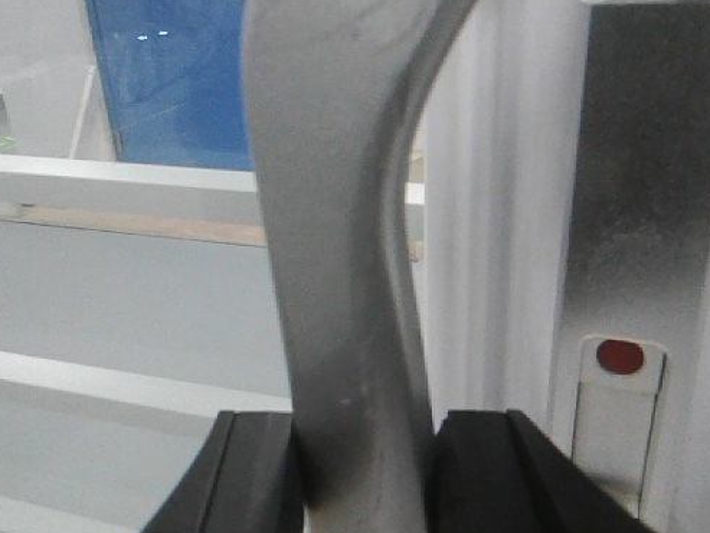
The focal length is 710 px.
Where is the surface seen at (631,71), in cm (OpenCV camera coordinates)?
(6.8, -4.8, 17.6)

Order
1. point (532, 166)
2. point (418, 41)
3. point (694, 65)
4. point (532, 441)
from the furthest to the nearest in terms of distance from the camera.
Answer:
point (532, 166) → point (694, 65) → point (532, 441) → point (418, 41)

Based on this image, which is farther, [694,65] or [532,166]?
[532,166]

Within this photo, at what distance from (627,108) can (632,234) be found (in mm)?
33

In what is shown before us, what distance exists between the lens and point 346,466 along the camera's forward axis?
97 mm

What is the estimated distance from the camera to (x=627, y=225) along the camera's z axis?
188mm

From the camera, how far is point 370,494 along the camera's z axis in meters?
0.097

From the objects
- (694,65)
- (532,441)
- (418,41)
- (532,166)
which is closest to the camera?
(418,41)

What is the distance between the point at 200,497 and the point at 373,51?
5.4cm

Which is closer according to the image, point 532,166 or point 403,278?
point 403,278

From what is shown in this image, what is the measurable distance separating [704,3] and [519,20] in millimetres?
45

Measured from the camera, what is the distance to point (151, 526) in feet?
0.260

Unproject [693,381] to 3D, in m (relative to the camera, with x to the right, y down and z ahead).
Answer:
(0.095, 0.032, 0.200)

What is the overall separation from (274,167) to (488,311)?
0.502ft

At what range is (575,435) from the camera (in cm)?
22.1

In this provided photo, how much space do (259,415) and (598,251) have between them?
125 mm

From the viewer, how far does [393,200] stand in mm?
84

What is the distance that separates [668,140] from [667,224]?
0.071 feet

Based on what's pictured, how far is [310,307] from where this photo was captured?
3.57 inches

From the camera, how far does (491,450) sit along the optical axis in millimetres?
93

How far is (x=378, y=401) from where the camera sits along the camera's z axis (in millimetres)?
93

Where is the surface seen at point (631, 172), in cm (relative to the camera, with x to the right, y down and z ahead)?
(7.1, -2.4, 18.3)

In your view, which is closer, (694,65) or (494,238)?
(694,65)
